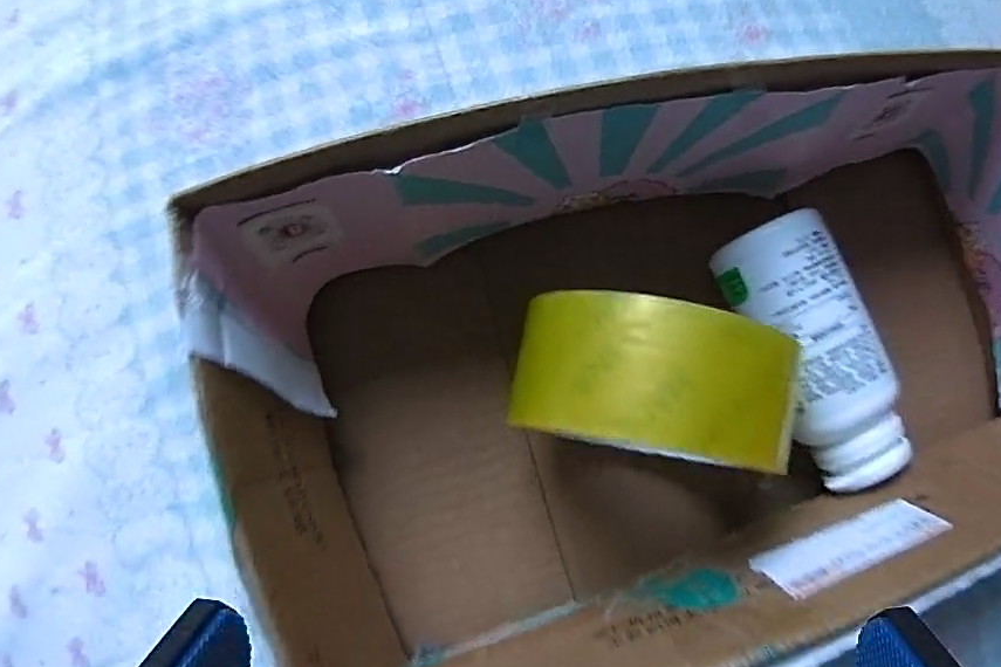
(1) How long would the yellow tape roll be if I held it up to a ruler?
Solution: 8.5 cm
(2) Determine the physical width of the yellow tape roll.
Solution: 4.3 cm
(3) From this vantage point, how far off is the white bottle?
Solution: 25.1 cm
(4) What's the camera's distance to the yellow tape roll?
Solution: 20.4 cm
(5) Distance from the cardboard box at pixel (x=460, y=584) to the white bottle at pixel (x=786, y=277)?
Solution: 17.0 cm
